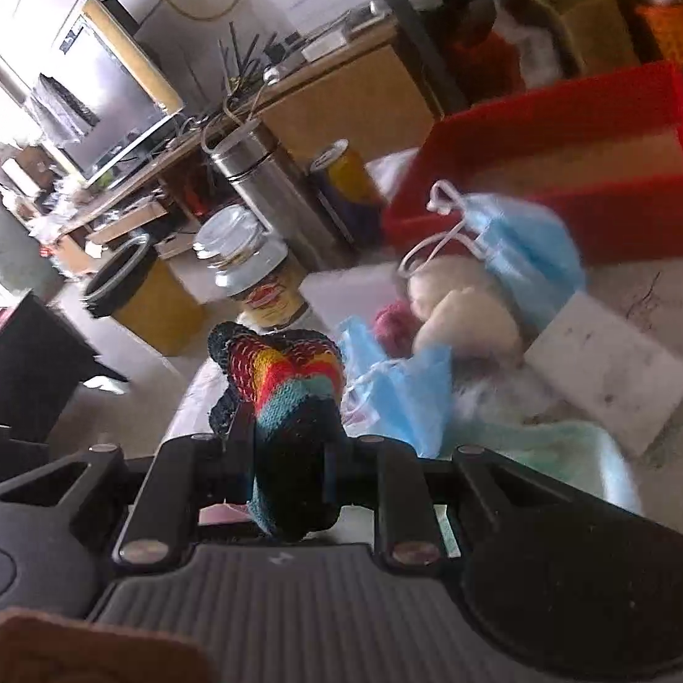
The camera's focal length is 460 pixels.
the jar, width
Answer in cm. Leave out the unit.
Answer:
7.4
Estimate the camera's range to the can at pixel (346, 190). Answer in cm. Leave out the unit.
Answer:
43.9
What's the range from the camera to the jar? Answer in cm. Leave out the unit.
Answer:
43.4
Checking: how far is the can at pixel (346, 190) from the red tray at pixel (663, 214)? Answer in cm. Leave out the unit.
Answer:
29.3
I'm about to grab the can at pixel (346, 190). How wide is it? Answer in cm. Leave out the unit.
Answer:
5.4
How much does the can at pixel (346, 190) measure along its longest side? Answer in cm. Leave out the unit.
Answer:
11.3
dist the jar at pixel (253, 265) to the white foam block at pixel (608, 369)? Answer in cm. Leave out the unit.
Answer:
31.6
